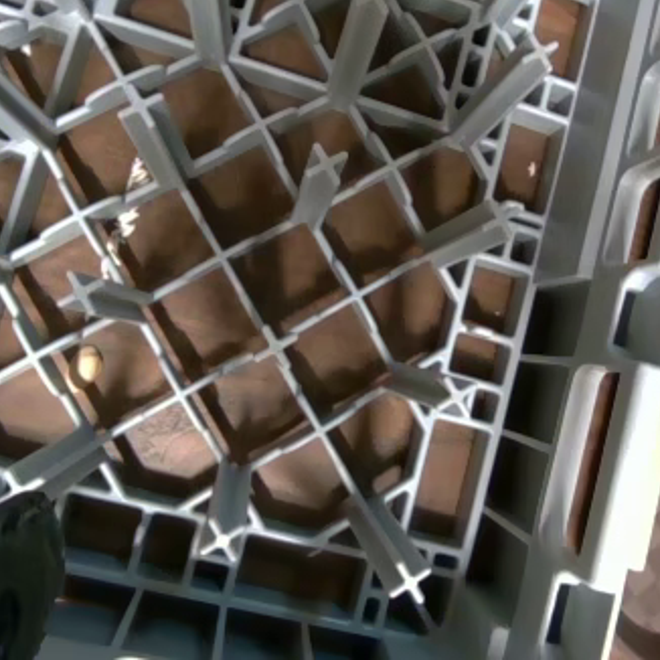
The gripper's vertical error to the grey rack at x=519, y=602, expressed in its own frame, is 11.9 centimetres down.
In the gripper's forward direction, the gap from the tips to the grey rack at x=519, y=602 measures 8.3 centimetres.
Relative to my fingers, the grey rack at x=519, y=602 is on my right.
